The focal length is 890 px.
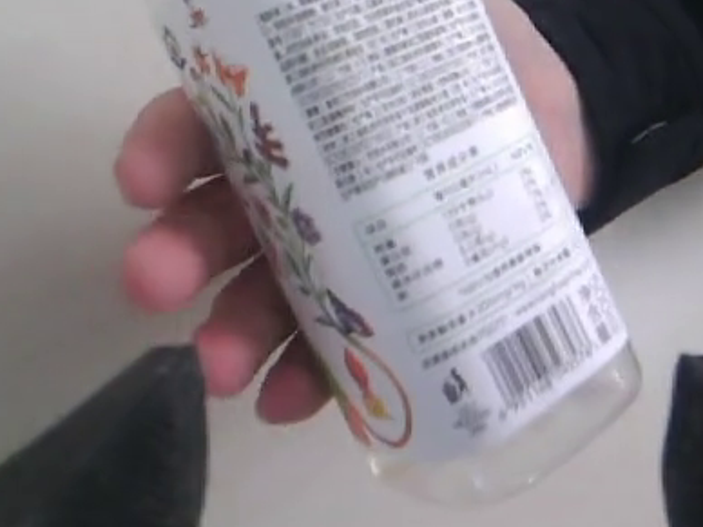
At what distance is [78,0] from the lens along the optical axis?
303 mm

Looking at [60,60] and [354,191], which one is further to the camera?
[60,60]

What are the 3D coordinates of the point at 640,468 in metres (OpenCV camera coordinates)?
(0.123, 0.087, 0.382)

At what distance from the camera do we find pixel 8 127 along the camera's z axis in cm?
28.8

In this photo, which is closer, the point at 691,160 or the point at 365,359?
the point at 365,359

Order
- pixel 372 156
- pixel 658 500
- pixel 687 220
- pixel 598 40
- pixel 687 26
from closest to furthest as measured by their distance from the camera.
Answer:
pixel 658 500 → pixel 372 156 → pixel 598 40 → pixel 687 26 → pixel 687 220

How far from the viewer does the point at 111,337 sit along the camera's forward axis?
0.961ft

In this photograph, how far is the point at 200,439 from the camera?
0.112m

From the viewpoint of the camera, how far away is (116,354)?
0.962ft

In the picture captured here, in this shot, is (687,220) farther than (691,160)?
Yes

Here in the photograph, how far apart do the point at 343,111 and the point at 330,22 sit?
0.050ft

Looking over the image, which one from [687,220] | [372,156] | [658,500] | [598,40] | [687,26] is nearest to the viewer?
[658,500]

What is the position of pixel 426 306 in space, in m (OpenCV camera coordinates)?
(0.013, 0.008, 0.156)

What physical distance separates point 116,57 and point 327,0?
0.176m

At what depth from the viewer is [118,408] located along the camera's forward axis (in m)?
0.100

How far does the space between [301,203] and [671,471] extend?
0.252 feet

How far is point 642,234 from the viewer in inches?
15.90

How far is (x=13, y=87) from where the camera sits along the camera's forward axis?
29.0cm

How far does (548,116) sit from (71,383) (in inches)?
6.47

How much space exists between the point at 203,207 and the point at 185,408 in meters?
0.088

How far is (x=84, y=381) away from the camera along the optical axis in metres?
0.288

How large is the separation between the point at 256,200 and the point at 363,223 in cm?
2.2

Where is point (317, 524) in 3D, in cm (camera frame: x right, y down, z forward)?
(-1.1, 8.7, 31.5)
